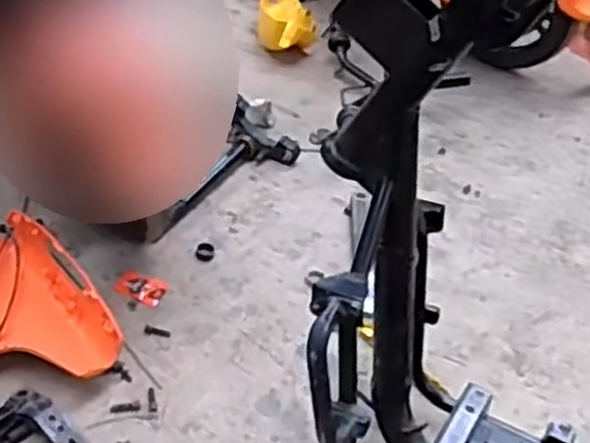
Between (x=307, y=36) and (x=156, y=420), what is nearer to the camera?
(x=156, y=420)

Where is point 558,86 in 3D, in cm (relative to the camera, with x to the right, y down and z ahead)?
(59.5, -32.0, 190.9)

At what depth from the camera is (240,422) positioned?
0.955 metres

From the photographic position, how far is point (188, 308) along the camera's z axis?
1.091 meters

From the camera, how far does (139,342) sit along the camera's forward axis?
102.3 cm

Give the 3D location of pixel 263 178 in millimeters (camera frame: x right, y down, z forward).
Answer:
(-61, -79, 1387)

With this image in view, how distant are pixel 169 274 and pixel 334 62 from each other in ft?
2.814

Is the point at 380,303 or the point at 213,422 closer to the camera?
the point at 380,303

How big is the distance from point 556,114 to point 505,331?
772mm

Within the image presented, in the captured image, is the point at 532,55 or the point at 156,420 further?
the point at 532,55

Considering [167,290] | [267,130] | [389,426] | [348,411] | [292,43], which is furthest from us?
[292,43]

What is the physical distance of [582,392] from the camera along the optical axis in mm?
1116

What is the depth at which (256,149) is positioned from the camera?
4.673ft

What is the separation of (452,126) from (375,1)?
985 millimetres

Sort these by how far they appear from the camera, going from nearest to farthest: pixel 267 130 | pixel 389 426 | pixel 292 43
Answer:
pixel 389 426
pixel 267 130
pixel 292 43

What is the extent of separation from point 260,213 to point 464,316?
35.2 cm

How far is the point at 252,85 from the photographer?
1648mm

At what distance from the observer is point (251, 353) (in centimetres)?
104.7

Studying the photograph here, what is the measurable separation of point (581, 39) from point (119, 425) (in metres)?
1.427

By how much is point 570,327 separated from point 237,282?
0.480 metres

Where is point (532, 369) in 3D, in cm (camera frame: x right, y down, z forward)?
(30.6, 19.3, 113.4)

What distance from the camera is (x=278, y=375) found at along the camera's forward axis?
102.6cm

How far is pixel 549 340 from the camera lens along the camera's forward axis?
1.188 meters
